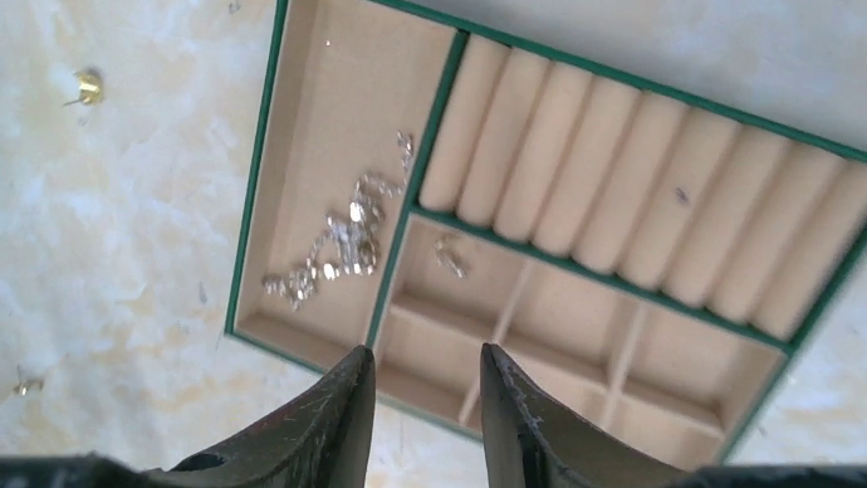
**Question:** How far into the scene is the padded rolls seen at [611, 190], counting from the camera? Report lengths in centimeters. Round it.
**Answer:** 19cm

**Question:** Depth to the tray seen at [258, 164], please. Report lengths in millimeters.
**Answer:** 215mm

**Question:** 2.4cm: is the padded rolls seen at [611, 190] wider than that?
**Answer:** no

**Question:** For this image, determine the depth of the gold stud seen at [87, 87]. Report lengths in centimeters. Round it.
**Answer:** 25cm

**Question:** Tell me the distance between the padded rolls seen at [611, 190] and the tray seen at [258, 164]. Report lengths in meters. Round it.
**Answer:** 0.14m

